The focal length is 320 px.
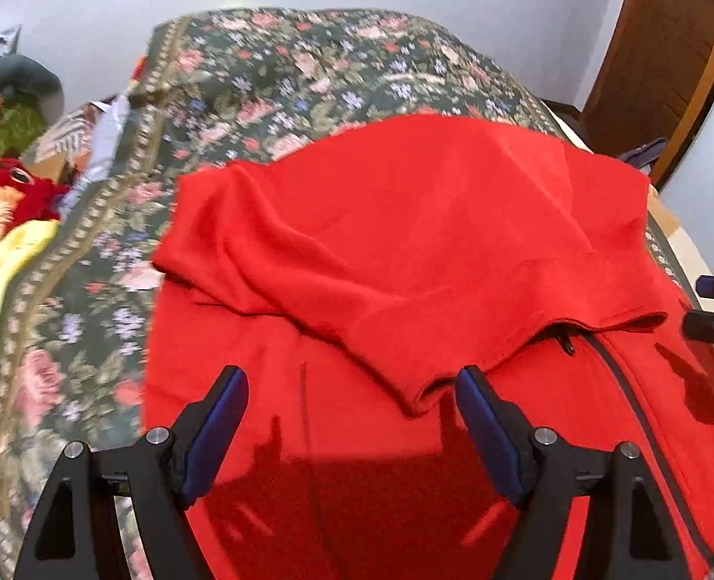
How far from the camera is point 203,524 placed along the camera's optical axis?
11.9 cm

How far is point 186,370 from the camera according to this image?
0.584ft

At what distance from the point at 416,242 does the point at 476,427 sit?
12.9 cm

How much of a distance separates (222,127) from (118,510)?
462mm

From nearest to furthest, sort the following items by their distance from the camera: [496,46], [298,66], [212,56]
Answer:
[212,56]
[298,66]
[496,46]

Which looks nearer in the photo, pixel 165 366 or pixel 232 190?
pixel 165 366

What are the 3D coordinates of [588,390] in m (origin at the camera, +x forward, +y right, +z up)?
(0.131, 0.121, -0.053)

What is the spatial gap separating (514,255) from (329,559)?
0.629ft

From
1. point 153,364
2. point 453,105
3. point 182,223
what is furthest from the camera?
point 453,105

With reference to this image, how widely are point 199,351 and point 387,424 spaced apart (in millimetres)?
127

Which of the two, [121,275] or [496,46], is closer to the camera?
[121,275]

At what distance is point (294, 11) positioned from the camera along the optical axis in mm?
475

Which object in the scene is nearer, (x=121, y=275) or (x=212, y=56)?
(x=121, y=275)

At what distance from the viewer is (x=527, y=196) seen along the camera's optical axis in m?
0.195

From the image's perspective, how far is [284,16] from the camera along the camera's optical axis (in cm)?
46.1

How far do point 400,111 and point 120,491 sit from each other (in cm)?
36.4

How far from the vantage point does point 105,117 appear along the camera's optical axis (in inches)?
13.12

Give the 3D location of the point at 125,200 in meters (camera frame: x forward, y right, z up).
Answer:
(0.304, -0.278, 0.107)

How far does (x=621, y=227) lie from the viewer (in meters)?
0.231

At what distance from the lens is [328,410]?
6.25 inches

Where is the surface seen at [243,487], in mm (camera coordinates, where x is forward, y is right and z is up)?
(136, -58, -102)

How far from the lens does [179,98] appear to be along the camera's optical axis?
35.6 cm

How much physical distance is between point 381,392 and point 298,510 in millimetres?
74
